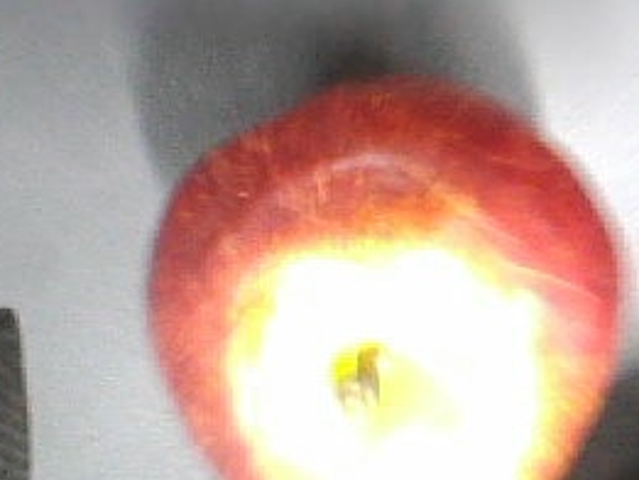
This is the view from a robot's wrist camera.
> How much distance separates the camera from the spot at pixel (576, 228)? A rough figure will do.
160 mm
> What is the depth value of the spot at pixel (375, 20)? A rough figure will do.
225 mm
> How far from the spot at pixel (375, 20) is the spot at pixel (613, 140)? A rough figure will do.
51 mm
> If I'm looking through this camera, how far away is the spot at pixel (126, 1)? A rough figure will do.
228 mm
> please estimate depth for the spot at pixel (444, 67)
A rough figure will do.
226 mm
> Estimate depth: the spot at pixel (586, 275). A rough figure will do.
161 mm
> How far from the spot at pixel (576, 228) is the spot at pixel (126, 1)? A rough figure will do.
106 mm
